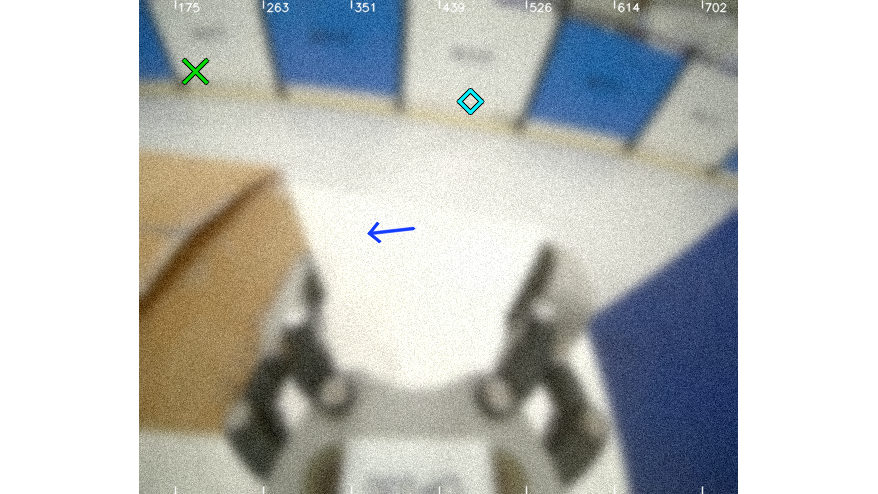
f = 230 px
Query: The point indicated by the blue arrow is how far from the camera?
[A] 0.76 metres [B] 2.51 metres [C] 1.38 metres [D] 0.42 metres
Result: [D] 0.42 metres
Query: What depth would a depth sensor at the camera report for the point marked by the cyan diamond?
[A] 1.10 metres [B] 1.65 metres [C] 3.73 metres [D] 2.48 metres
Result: [D] 2.48 metres
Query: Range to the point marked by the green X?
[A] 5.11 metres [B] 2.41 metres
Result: [B] 2.41 metres
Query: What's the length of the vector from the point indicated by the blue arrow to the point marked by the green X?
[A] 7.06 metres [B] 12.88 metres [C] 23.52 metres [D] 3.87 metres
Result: [D] 3.87 metres
